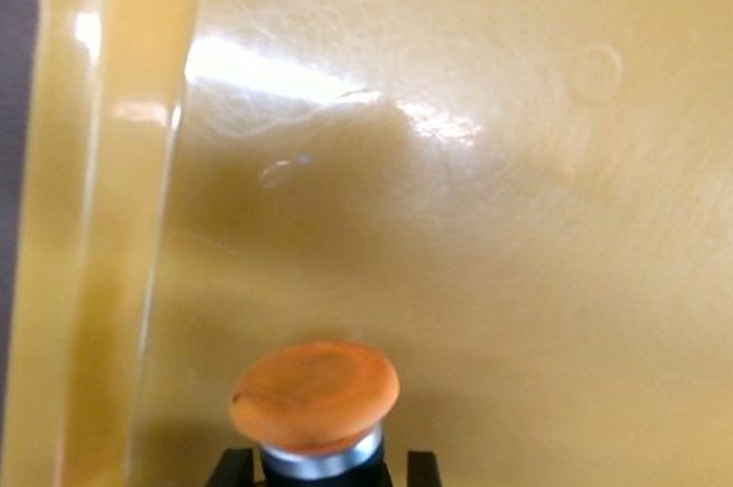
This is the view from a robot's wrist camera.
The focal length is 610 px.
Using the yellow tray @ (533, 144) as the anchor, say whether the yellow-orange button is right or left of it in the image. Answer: left
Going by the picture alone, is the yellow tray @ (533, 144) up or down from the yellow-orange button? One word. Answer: up
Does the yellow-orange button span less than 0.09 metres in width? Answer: Yes
